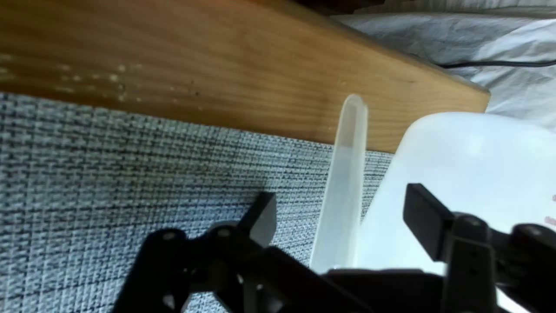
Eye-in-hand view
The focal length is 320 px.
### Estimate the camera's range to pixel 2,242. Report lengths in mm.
90

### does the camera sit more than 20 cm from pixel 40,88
No

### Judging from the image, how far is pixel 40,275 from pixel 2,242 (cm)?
1.7

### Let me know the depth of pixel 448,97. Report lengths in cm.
26.3

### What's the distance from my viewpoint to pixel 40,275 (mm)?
99

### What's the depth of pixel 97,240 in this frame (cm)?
10.7

